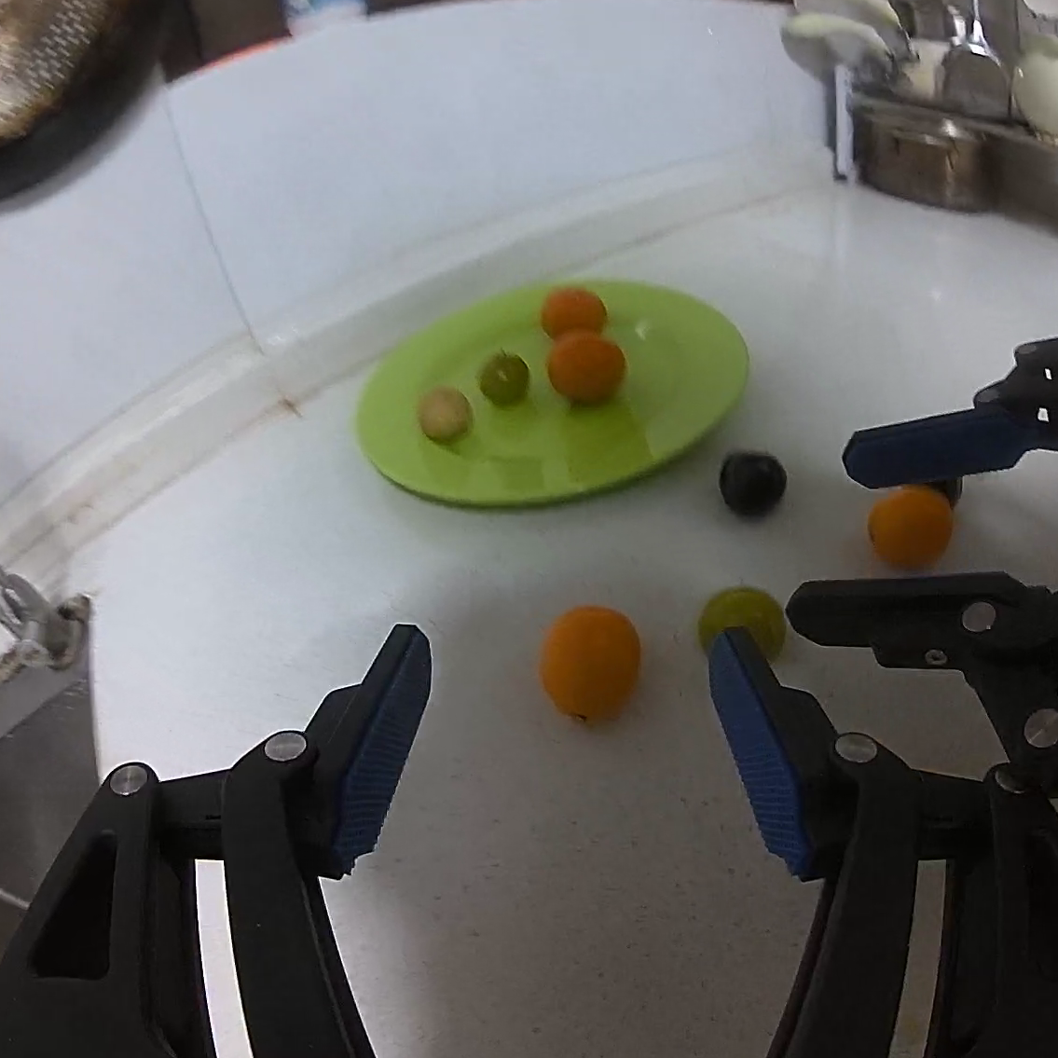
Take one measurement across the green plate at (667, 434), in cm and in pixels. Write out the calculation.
Actual size ≈ 21.4 cm
Opposite edges: (358, 443), (744, 342)
Size in the image = sqrt((744 - 358)^2 + (443 - 342)^2) = 399 px
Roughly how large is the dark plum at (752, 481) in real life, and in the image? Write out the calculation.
Actual size ≈ 2.8 cm
Opposite edges: (752, 450), (752, 518)
Size in the image = 518 - 450 = 68 px
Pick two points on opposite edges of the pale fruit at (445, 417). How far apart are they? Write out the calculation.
Actual size ≈ 3.1 cm
Opposite edges: (430, 389), (458, 440)
Size in the image = sqrt((458 - 430)^2 + (440 - 389)^2) = 58 px
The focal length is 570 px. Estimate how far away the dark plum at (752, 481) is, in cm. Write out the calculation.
Distance = focal length * actual size / size in the image = 570 * 2.8 / 68 = 23.5 cm
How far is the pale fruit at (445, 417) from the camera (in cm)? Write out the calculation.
Distance = focal length * actual size / size in the image = 570 * 3.1 / 58 = 30.5 cm
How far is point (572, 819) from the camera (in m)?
0.152
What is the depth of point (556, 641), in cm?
17.1
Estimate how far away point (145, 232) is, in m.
0.260
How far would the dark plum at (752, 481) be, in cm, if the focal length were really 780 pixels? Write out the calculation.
Distance = focal length * actual size / size in the image = 780 * 2.8 / 68 = 32.1 cm
